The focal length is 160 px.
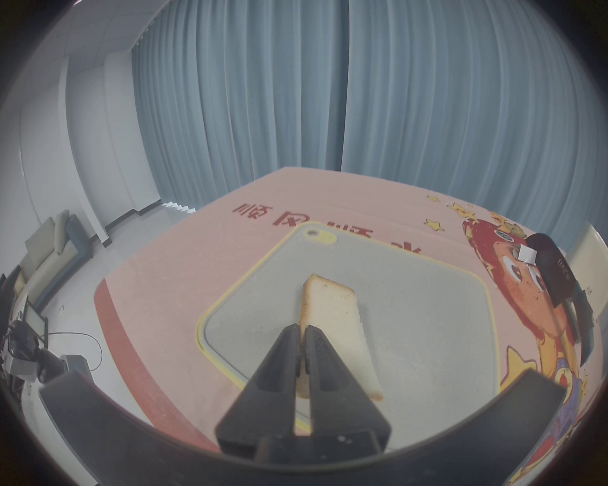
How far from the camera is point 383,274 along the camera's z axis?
0.16 metres

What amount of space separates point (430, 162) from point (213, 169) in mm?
1720

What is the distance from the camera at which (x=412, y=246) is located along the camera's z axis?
196mm

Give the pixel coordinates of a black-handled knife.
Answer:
(550, 268)

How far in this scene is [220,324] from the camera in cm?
12.0

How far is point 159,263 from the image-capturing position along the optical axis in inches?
7.00

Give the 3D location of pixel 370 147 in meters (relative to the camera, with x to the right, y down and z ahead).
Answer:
(0.371, -0.532, 0.792)

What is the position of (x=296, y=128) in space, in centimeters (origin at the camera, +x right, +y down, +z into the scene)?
(-4.2, -69.6, 87.6)

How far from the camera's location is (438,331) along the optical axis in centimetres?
10.5

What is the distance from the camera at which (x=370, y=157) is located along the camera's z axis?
822 mm

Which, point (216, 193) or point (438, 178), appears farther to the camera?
point (216, 193)

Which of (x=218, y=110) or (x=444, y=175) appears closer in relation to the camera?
(x=444, y=175)

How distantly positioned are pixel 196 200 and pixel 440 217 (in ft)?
7.45

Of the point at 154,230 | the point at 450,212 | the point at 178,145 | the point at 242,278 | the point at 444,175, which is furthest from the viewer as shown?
the point at 154,230

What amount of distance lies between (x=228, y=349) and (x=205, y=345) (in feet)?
0.07

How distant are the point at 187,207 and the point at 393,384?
104.25 inches

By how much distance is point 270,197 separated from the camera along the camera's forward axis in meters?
0.32

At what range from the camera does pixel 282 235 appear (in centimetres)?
21.9
